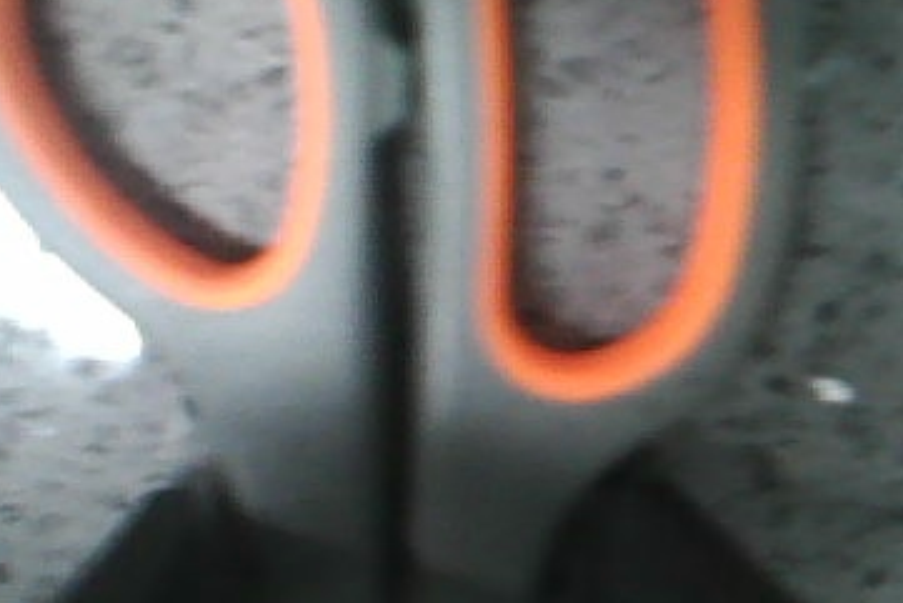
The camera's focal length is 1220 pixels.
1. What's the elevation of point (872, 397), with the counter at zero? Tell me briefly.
It's 0.000 meters up.
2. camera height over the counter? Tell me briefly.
It's 0.119 meters up.
